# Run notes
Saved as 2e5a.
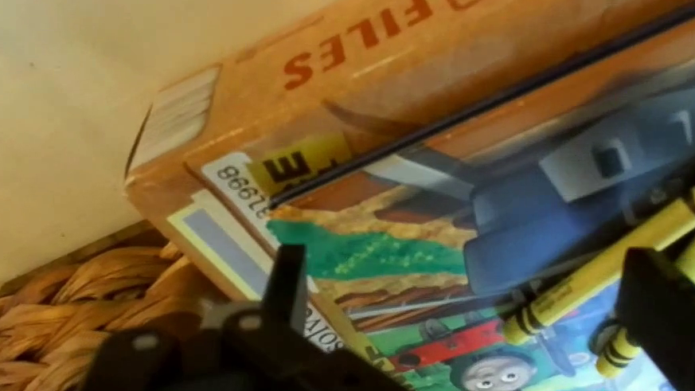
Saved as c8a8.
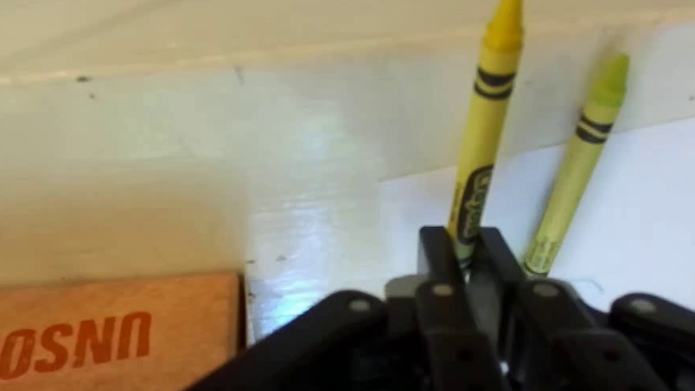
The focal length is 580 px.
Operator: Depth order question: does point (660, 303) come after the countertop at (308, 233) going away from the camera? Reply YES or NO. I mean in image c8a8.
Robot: NO
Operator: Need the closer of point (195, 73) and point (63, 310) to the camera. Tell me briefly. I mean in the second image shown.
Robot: Going with point (195, 73).
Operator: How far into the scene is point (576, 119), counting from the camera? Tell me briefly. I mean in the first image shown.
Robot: Roughly 14.0 centimetres.
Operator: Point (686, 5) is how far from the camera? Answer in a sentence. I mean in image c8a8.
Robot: It's 14.3 centimetres away.
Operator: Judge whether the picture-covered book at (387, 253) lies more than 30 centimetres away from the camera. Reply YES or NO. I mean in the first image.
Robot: NO
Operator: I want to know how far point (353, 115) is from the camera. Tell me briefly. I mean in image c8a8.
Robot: Roughly 14.8 centimetres.
